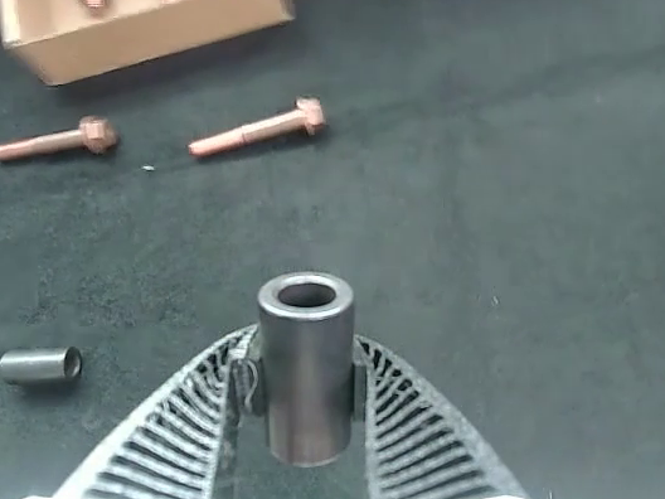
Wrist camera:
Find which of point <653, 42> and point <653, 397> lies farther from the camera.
point <653, 42>
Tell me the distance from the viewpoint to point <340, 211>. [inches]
12.1 inches
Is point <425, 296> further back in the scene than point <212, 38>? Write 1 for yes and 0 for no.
0
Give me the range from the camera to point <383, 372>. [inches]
4.6 inches
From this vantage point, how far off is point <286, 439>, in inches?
4.8 inches
